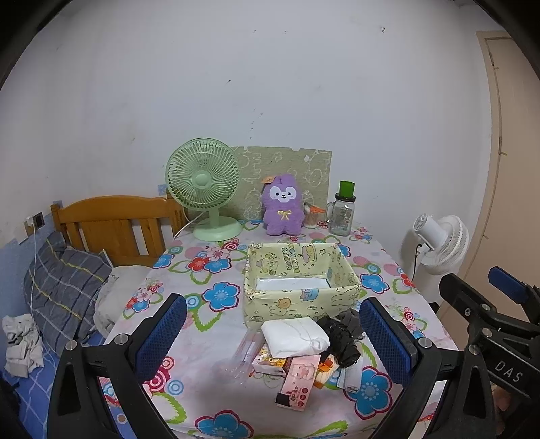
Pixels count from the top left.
distance camera to the black rolled cloth at column 339, row 341 ... 0.275 metres.
the grey sock at column 349, row 319 range from camera ... 0.308 metres.
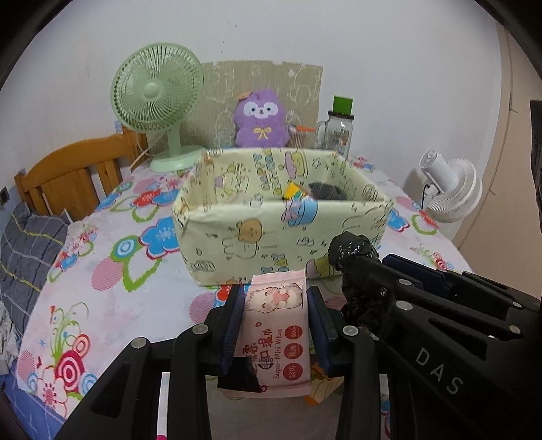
distance camera to the cardboard sheet at column 298, row 88 ... 0.511 metres.
the pale yellow cartoon-print fabric box at column 271, row 237 range from camera ... 0.168 metres.
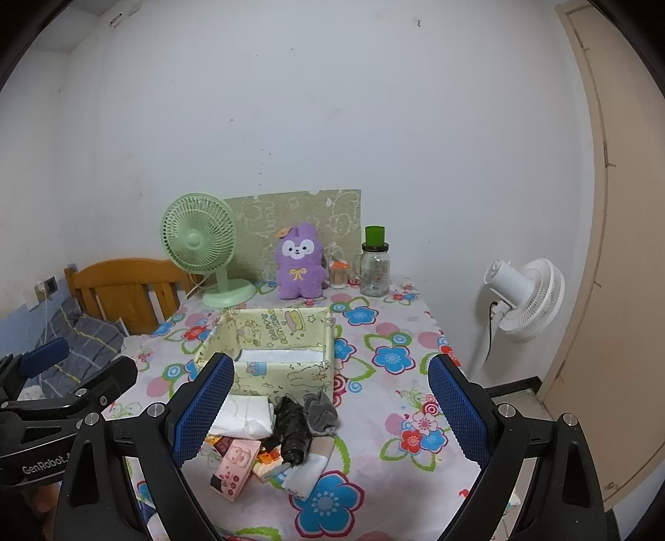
distance camera to the yellow patterned box at column 274, row 350 ... 0.472 metres.
the black rolled cloth at column 293, row 429 range from camera ... 0.260 metres.
